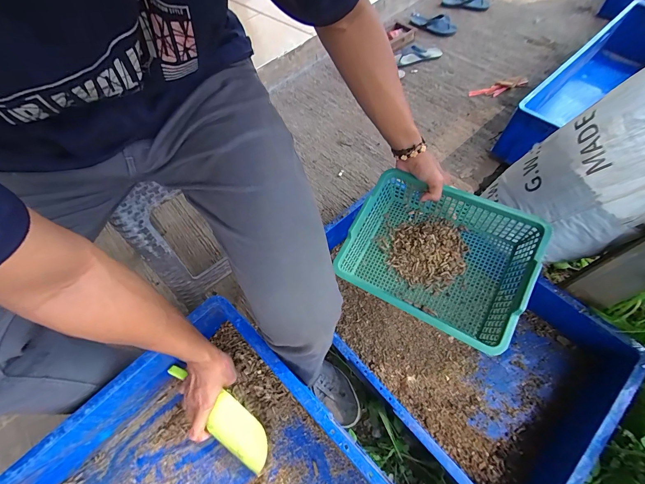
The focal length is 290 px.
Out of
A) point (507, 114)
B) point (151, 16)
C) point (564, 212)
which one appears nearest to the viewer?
point (151, 16)

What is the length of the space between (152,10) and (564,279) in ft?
3.195

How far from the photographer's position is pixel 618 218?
528 mm

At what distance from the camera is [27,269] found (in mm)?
226

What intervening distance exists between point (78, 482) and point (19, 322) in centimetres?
31.7

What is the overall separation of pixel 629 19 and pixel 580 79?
317 mm

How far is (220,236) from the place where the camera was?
351mm

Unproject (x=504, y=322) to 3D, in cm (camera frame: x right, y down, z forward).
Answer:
(27.8, 12.3, 45.1)

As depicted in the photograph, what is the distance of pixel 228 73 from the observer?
1.196 ft

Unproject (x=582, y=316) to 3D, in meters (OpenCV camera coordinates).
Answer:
(0.578, 0.166, 0.654)

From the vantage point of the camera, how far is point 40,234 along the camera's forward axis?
237 millimetres

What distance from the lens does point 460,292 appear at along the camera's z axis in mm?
531

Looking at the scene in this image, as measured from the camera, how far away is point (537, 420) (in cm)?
65.4

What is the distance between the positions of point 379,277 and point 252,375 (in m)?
0.298

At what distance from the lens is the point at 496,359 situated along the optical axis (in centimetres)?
70.6

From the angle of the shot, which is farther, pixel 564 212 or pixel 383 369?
pixel 383 369

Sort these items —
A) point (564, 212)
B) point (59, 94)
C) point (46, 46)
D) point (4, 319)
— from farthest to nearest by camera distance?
1. point (564, 212)
2. point (4, 319)
3. point (59, 94)
4. point (46, 46)

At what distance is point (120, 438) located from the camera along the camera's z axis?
526 millimetres

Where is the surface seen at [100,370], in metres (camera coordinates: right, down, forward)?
(-0.377, 0.219, 0.501)

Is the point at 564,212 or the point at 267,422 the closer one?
the point at 267,422

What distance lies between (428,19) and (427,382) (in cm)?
174.8

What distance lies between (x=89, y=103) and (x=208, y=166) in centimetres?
11.6

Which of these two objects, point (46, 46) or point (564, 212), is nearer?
point (46, 46)
